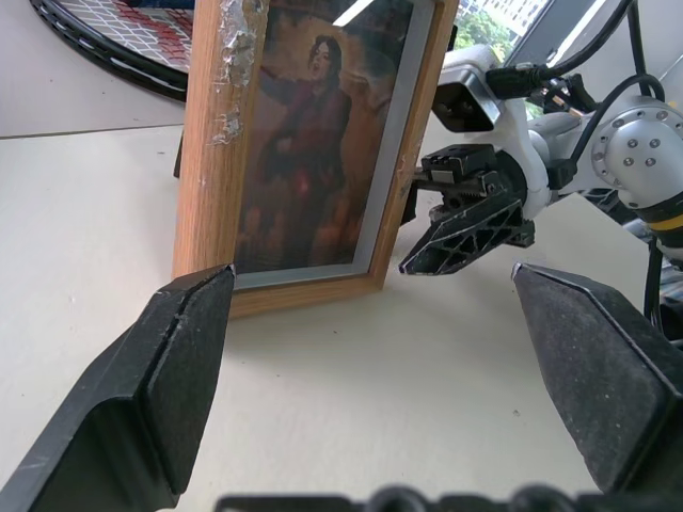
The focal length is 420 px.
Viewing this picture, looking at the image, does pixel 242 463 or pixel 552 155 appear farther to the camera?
pixel 552 155

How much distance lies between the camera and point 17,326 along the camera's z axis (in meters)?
0.170

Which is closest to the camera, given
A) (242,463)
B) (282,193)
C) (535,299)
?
(535,299)

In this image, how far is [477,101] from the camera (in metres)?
0.233

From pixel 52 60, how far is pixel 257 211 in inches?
9.59

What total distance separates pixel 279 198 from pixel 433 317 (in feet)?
0.416

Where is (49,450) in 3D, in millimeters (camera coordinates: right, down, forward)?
(-38, 25, 53)

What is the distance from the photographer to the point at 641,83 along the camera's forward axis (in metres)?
0.265

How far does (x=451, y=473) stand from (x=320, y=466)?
0.221ft

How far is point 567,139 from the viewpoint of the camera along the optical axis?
26.9cm

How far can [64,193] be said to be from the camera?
229 mm

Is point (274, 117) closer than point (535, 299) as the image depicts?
No

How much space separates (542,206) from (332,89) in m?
0.147

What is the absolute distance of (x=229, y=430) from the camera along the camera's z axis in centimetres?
17.1

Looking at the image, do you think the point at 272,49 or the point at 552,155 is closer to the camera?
the point at 272,49

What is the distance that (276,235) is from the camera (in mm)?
223

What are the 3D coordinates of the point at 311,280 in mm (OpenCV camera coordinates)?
(-17, 13, 242)

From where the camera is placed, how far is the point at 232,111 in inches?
6.41

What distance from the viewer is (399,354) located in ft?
0.777

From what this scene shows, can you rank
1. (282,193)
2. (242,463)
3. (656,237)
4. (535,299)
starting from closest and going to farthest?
1. (535,299)
2. (242,463)
3. (282,193)
4. (656,237)

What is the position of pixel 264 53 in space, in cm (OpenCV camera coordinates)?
(-3.3, -8.6, 17.6)

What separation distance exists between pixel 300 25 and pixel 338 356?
159mm

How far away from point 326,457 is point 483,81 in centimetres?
20.9
